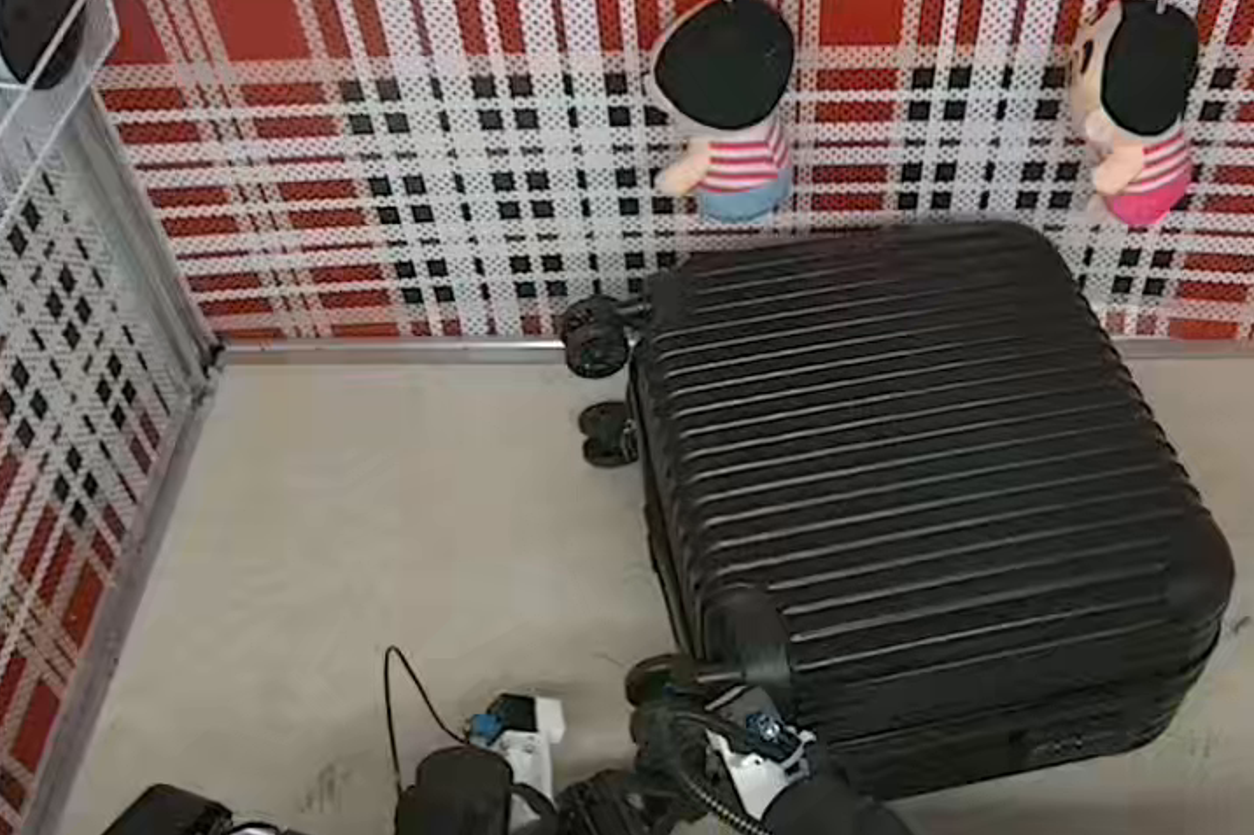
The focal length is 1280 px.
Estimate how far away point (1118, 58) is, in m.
0.964
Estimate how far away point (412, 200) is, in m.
1.161
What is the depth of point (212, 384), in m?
1.240
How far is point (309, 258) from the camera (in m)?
1.207
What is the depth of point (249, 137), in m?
1.097
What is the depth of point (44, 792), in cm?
100.2
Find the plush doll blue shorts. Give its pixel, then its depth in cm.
(720, 62), 94.1 cm
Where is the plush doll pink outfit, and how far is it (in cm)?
(1135, 65), 96.3 cm
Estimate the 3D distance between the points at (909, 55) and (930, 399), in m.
0.332
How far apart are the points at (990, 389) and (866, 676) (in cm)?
25.0
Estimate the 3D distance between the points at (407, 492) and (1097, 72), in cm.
66.5
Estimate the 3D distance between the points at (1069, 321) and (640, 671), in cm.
43.5
